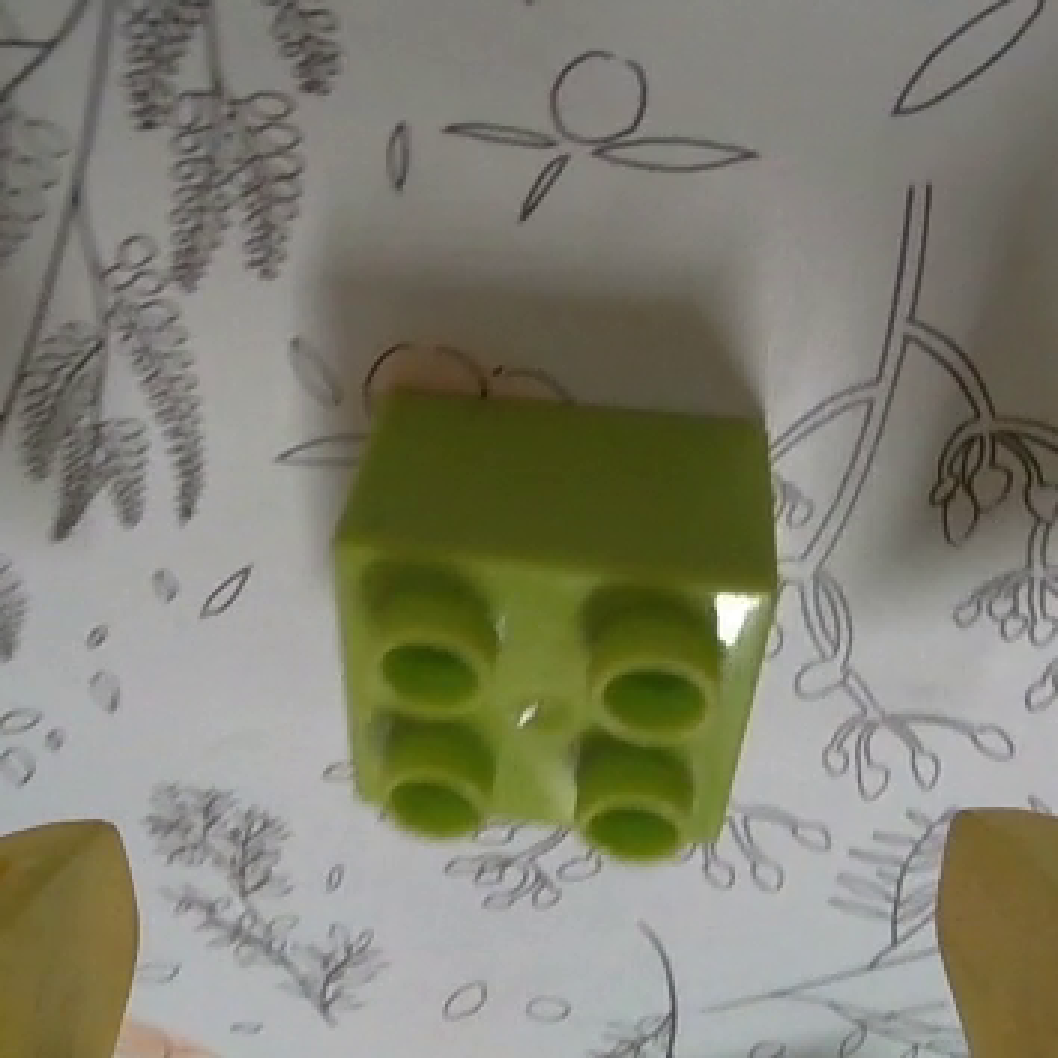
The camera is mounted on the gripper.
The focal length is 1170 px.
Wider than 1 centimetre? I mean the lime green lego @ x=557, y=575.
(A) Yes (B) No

A

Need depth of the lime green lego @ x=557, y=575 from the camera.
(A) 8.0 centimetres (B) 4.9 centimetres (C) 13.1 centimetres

A

